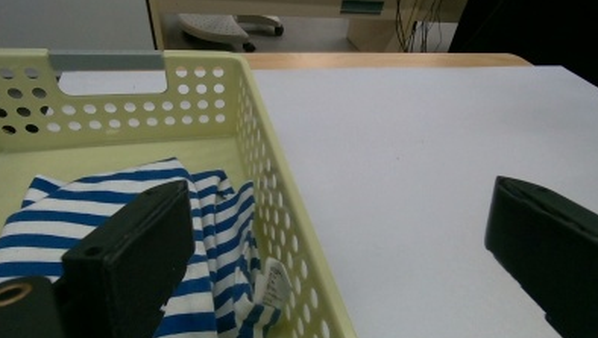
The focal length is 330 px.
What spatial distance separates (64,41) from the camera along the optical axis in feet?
4.015

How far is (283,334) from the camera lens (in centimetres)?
19.6

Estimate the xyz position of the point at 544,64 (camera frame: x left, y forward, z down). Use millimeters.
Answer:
(-917, 1207, -392)

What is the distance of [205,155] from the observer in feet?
1.001

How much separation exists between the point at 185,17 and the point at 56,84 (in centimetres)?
175.9

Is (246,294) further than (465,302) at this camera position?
No

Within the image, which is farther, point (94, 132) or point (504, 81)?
point (504, 81)

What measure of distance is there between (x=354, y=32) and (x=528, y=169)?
191.3cm

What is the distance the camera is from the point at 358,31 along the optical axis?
6.614ft

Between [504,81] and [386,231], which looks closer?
[386,231]

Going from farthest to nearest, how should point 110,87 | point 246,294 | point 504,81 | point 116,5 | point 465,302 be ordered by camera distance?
1. point 116,5
2. point 504,81
3. point 110,87
4. point 465,302
5. point 246,294

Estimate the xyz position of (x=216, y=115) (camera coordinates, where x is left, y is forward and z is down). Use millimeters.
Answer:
(77, 311, -50)

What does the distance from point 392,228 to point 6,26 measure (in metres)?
1.473

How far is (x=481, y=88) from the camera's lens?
49.1 cm

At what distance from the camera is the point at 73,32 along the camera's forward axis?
1.214 metres

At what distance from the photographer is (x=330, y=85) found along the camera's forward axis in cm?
43.5

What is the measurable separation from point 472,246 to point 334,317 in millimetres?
190

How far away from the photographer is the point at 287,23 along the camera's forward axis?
2200 mm

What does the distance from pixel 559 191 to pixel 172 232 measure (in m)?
0.395

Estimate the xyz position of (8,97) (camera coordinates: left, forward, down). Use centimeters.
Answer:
(21.9, 25.2, -5.4)

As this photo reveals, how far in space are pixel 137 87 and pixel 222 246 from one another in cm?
24.6

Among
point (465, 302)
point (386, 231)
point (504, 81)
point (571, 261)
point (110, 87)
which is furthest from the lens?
point (504, 81)

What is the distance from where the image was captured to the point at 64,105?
0.267 m
